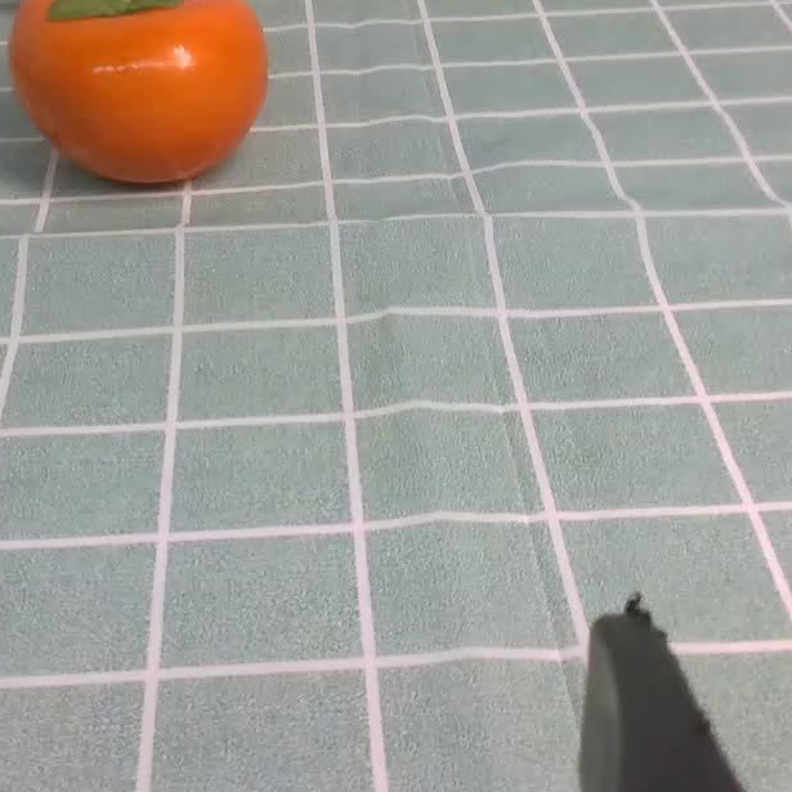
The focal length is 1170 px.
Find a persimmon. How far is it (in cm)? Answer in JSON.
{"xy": [138, 68], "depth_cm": 35.9}
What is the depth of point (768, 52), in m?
0.462
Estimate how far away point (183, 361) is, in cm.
33.5
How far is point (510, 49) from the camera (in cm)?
46.9
